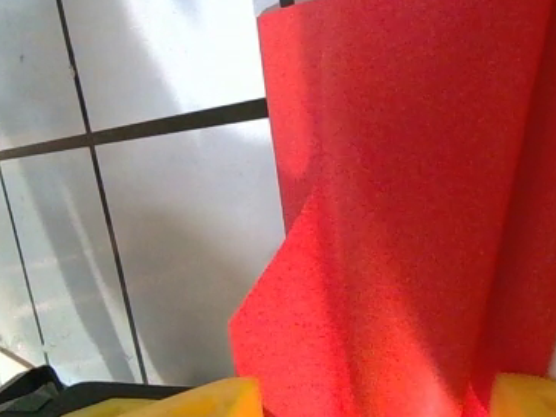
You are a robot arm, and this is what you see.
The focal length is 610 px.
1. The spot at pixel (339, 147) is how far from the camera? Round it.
3 in
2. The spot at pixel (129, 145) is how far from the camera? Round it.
7 in
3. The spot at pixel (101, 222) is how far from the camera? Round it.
8 in
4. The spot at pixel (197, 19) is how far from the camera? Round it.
5 in
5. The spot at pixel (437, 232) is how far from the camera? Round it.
3 in
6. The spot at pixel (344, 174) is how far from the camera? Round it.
3 in
